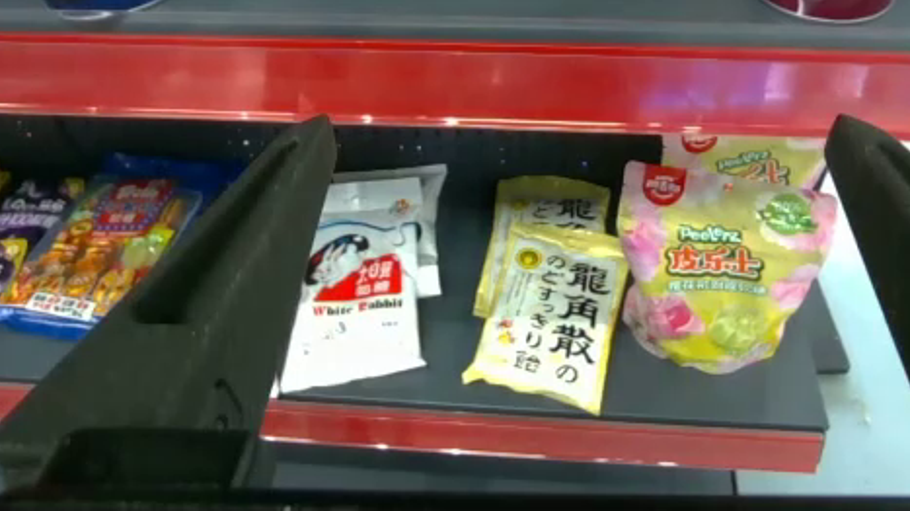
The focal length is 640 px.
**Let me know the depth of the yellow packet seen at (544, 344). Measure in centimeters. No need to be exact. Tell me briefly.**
The estimated depth of the yellow packet seen at (544, 344) from the camera is 61 centimeters.

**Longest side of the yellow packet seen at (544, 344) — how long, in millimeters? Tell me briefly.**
The object referred to as the yellow packet seen at (544, 344) is roughly 173 millimeters long.

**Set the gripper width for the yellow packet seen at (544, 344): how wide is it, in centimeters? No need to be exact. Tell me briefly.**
To grasp the yellow packet seen at (544, 344), the gripper must open about 12 centimeters.

